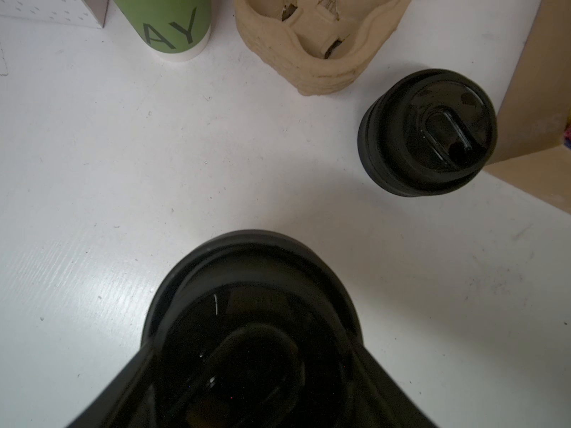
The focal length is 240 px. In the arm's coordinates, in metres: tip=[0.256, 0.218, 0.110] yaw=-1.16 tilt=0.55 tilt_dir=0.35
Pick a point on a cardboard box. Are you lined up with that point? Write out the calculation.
Cardboard box: at (92, 14)
Where the gripper would land: (244, 284)
Error right in the image ≈ -0.128 m
Error up in the image ≈ 0.213 m
Image right, in the arm's axes = (cos(yaw), sin(yaw)) = (cos(-1.16), sin(-1.16)) = (0.399, -0.917)
Image up, in the arm's axes = (-sin(yaw), cos(yaw)) = (0.917, 0.399)
Move = error right · image right + error up · image up = -0.128 · (0.399, -0.917) + 0.213 · (0.917, 0.399) = (0.144, 0.202) m
New position = tip + move = (0.256, 0.218) + (0.144, 0.202) = (0.400, 0.420) m
Distance to move = √(0.144² + 0.202²) = 0.248 m
Lined up (within 0.02 m)? 0.248 ≥ 0.02, so no
